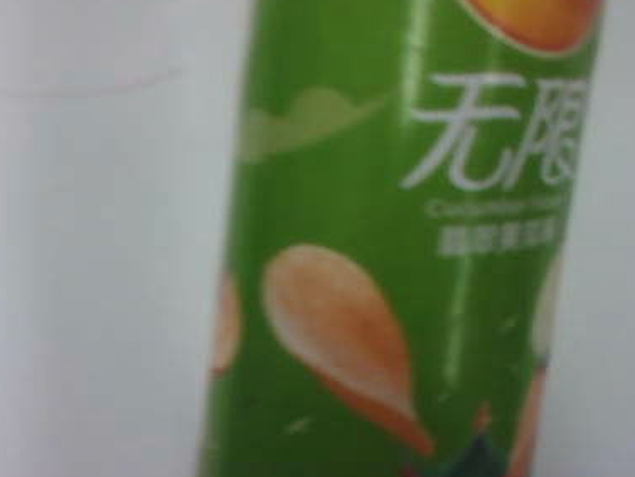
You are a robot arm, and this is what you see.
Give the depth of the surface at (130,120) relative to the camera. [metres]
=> 0.192
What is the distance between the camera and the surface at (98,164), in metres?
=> 0.195
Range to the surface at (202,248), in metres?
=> 0.191
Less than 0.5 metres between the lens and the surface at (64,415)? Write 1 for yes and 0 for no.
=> 1
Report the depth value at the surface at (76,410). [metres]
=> 0.200
